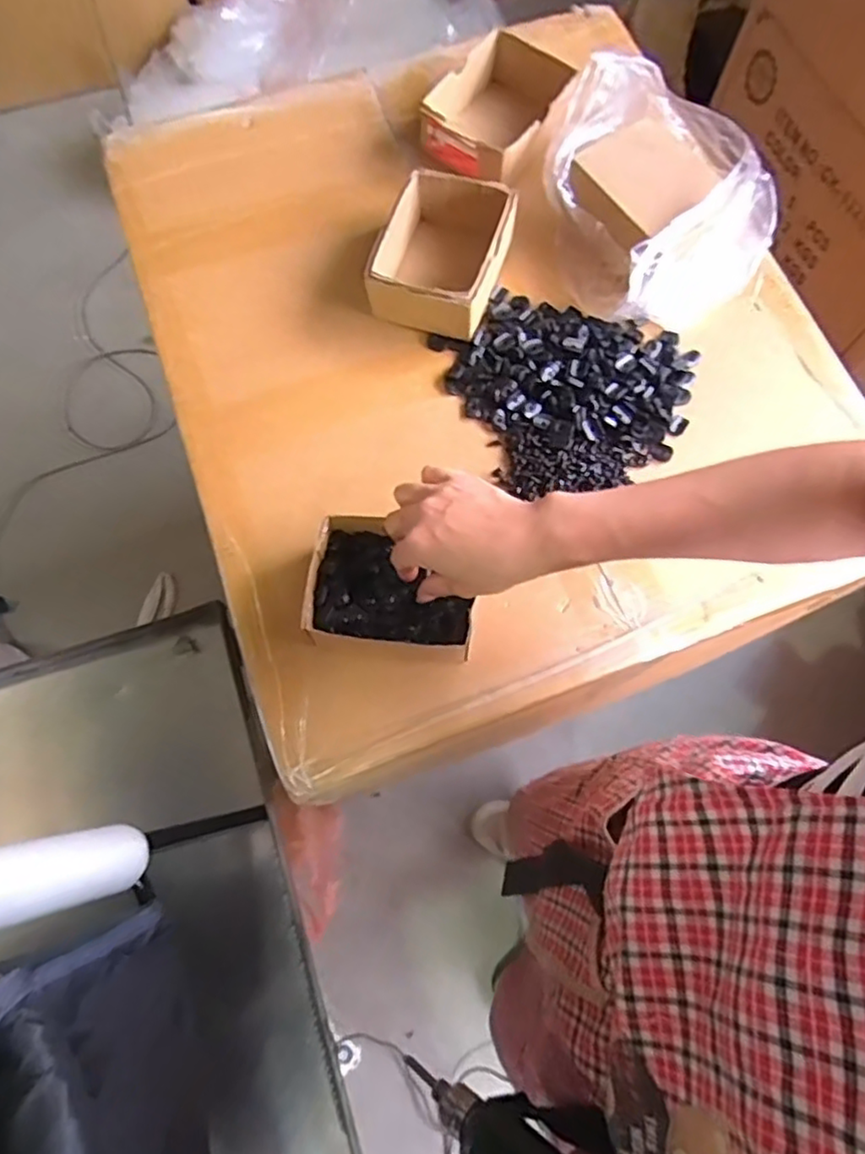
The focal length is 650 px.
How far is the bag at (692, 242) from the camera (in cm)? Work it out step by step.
Edges: (639, 55), (639, 323)
Physical size ≈ 25.1 cm
Size in the image = 323 - 55 = 268 px
Depth = focal length · physical size / size in the image = 650 · 25.1 / 268 = 60.9 cm
